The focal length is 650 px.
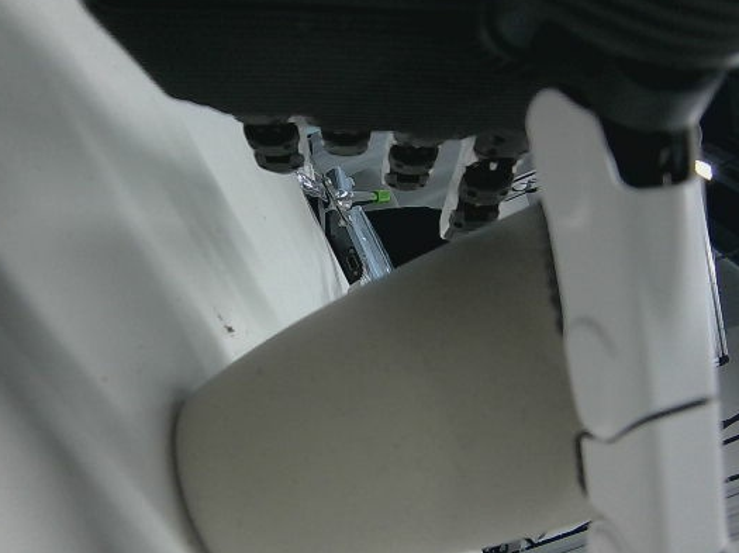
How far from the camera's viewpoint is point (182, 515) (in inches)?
6.02

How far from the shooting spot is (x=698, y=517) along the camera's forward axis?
0.084 m

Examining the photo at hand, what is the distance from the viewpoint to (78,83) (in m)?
0.192

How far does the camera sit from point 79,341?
14.0 cm

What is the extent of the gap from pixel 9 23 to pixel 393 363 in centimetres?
13.3

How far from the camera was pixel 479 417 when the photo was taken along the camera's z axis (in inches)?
5.03

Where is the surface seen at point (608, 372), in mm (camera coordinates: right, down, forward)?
(30, 12, 83)

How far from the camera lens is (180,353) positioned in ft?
0.615

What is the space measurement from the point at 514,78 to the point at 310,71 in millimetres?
26

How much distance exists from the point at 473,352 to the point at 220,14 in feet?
0.260

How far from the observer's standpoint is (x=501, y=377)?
0.416 feet

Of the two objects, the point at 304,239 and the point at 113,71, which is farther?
the point at 304,239

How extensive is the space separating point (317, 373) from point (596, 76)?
90 mm

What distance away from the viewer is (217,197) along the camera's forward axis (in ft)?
0.937

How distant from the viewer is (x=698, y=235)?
0.076m

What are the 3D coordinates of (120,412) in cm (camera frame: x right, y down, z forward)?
(-5.6, 3.1, 14.4)

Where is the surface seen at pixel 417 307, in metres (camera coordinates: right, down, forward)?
(0.010, 0.007, 0.137)

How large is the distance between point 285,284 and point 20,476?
0.785ft

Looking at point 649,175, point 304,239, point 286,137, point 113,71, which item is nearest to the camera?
point 649,175

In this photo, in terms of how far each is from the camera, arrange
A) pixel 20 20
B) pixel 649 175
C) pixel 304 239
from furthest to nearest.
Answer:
pixel 304 239 > pixel 20 20 > pixel 649 175

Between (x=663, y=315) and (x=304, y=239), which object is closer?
(x=663, y=315)

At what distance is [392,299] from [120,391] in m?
0.066

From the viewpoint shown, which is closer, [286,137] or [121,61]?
[286,137]
